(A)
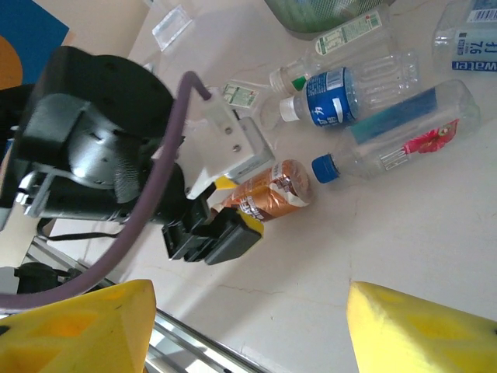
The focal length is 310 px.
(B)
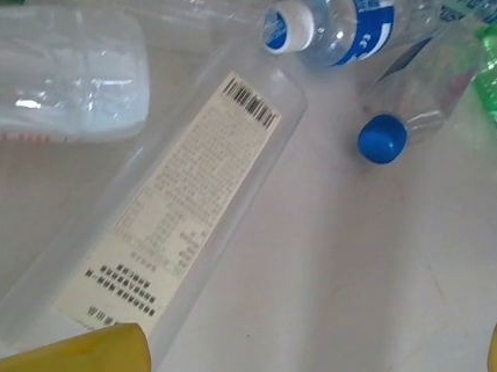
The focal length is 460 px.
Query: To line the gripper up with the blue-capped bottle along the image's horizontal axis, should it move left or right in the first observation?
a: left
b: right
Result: b: right
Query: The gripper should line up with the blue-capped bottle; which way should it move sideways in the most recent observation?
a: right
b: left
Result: a: right
